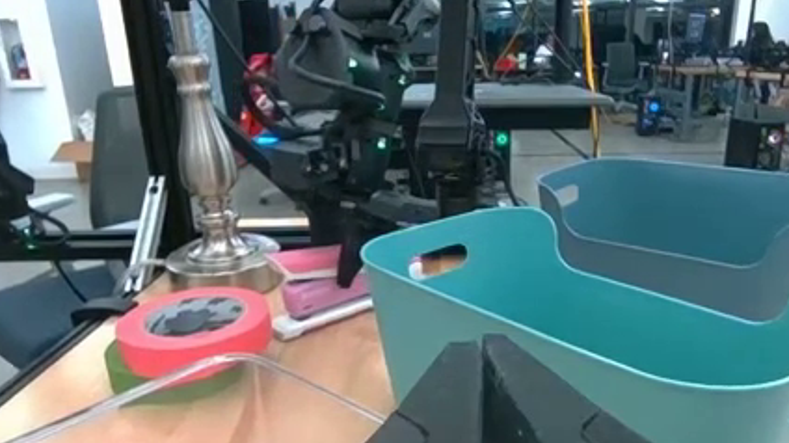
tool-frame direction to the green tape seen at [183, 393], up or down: down
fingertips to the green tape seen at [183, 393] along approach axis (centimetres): 29.4
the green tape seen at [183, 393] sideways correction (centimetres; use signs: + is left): 19.4
